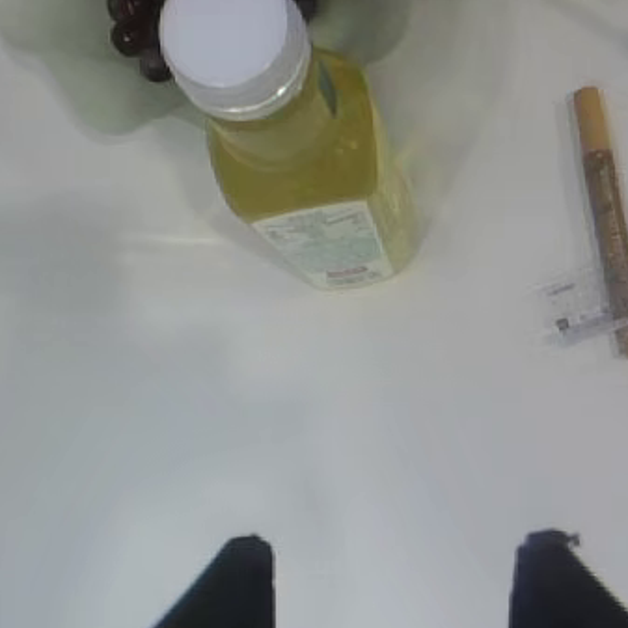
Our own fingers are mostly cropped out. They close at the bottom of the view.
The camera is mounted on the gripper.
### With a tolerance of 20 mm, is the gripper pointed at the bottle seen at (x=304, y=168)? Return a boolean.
False

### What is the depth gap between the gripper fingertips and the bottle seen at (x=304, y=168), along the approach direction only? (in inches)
8.2 in.

